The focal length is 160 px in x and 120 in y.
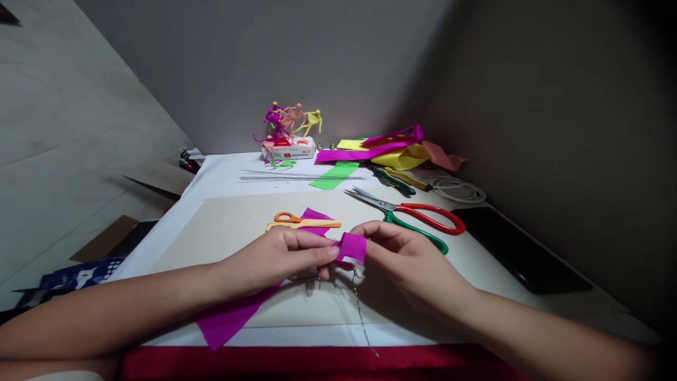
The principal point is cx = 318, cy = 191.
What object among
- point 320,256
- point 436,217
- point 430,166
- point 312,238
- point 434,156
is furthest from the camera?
point 430,166

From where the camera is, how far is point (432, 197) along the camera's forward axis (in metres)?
0.343

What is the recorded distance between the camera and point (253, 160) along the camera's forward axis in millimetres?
562

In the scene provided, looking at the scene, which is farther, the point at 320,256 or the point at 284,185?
the point at 284,185

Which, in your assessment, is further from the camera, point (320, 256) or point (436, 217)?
point (436, 217)

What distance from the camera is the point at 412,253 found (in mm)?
157

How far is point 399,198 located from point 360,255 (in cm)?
23.1

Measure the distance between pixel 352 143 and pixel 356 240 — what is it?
463 millimetres

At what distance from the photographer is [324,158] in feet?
1.618

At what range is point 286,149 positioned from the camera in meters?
0.514

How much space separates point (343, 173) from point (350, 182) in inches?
1.94

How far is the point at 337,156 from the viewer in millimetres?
482

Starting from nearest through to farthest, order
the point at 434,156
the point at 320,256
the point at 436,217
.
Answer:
the point at 320,256 < the point at 436,217 < the point at 434,156

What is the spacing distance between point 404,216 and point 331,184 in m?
0.188

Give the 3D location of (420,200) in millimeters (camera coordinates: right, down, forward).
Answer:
(210, 26, 340)

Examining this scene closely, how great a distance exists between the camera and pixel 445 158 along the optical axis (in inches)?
15.24

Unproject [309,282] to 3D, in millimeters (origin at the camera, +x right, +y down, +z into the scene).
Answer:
(-13, 167, 226)

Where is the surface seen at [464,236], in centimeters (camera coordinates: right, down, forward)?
(23.7, 9.8, 26.8)

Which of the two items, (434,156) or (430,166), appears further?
(430,166)

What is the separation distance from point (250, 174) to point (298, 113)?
0.266 m

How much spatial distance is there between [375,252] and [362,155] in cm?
37.8

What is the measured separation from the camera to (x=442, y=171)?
431 mm

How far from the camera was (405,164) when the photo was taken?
436 mm
